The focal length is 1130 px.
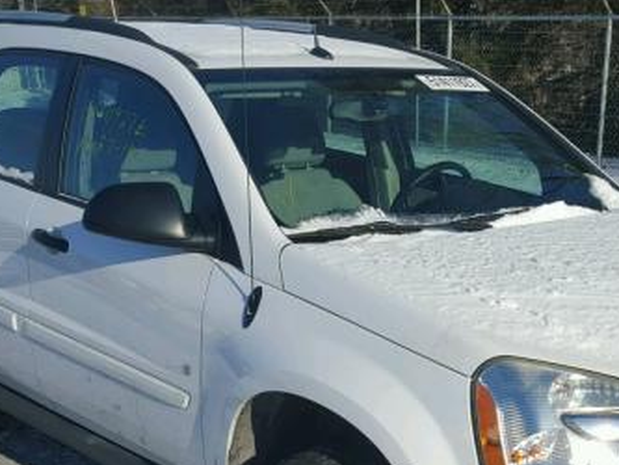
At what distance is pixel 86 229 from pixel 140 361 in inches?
18.3

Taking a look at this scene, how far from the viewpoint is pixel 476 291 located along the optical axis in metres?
2.90

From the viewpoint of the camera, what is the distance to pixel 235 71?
12.5 feet

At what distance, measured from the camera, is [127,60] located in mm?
3966

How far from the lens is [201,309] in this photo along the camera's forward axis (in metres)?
3.31

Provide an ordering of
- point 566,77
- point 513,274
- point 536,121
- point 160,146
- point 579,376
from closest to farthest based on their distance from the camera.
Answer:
point 579,376, point 513,274, point 160,146, point 536,121, point 566,77

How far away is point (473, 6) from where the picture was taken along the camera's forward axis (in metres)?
18.2

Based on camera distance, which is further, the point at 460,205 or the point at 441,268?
the point at 460,205

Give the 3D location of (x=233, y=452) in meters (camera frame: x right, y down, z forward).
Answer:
(-0.22, 0.63, 3.24)

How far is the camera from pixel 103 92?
4.06 meters

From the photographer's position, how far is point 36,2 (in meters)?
30.4

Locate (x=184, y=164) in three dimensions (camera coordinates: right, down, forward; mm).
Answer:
(-391, -213, 3627)

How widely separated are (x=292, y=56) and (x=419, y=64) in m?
0.60

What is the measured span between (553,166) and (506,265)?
3.88ft

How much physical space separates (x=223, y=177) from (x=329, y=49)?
1.03m

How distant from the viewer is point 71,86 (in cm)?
420

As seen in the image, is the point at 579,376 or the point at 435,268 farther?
the point at 435,268

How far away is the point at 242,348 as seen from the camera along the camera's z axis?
3.13m

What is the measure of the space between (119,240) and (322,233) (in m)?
0.75

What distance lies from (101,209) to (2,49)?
1.69 meters

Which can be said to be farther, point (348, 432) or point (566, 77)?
point (566, 77)

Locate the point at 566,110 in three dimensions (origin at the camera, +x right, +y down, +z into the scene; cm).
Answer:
(369, -176, 1611)

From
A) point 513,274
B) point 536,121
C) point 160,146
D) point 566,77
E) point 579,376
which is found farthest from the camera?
point 566,77
